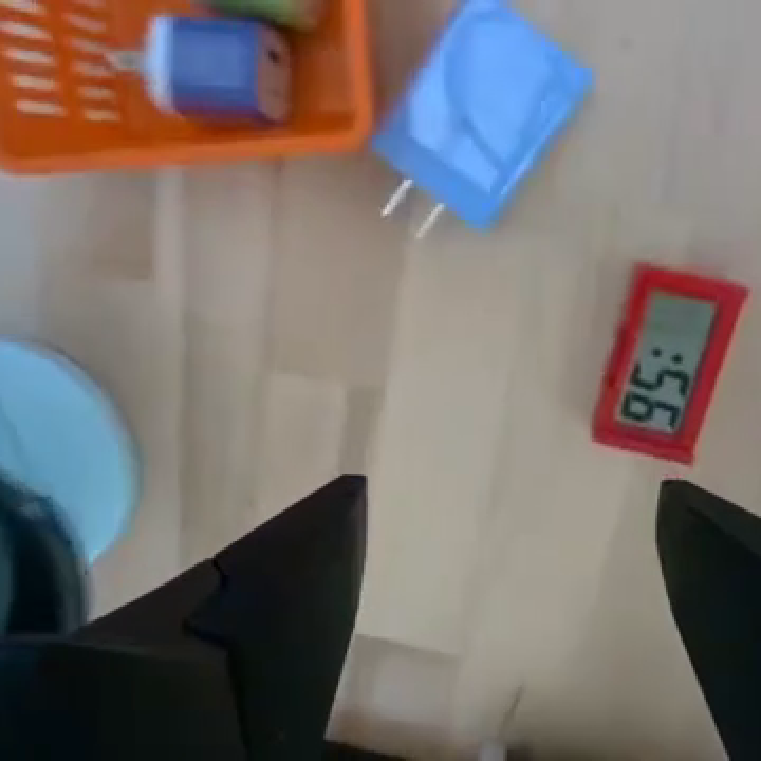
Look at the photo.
Input: Tell me if the red clock located at (673, 364) is further right than the fingers.
Output: yes
Input: The red clock located at (673, 364): still ahead of the fingertips after they advance 10 in in the direction they face?
Output: no
Input: Forward gap along the approach axis between gripper tips and the blue plug adapter located at (483, 110)? Round it.
Output: 5 in
